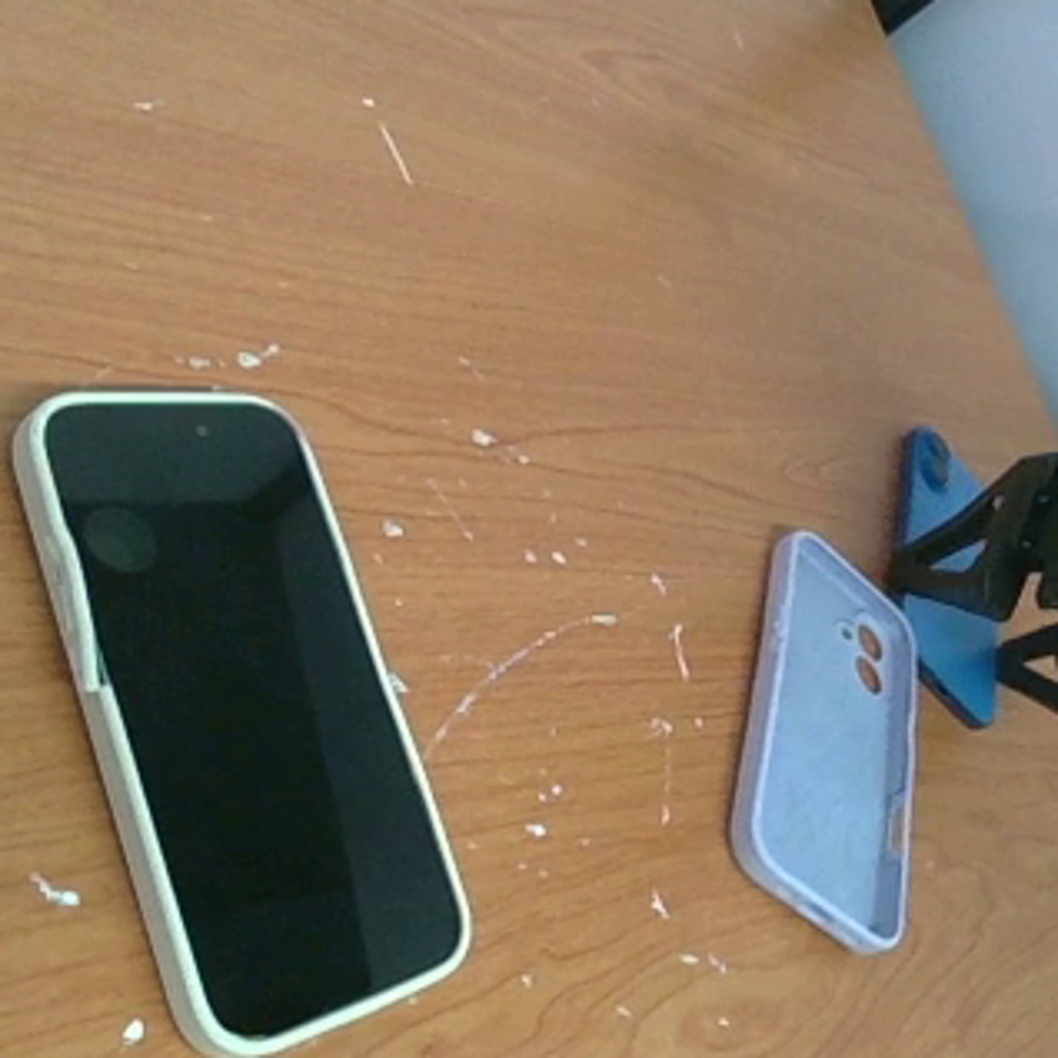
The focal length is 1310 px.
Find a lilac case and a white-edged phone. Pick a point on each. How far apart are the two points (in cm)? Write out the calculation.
Lilac case: at (833, 743), depth ~ 47.2 cm
White-edged phone: at (294, 870), depth ~ 28.6 cm
Difference across the image ~ 15.4 cm
Depth difference = 47.2 - 28.6 = 18.6 cm
Straight-line distance = sqrt(difference across the image**2 + depth difference**2) = sqrt(15.4**2 + 18.6**2) = 24.1 cm
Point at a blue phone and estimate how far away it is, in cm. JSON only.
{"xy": [959, 643], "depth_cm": 55.6}
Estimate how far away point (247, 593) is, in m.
0.306
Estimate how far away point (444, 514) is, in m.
0.380
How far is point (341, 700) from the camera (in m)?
0.312
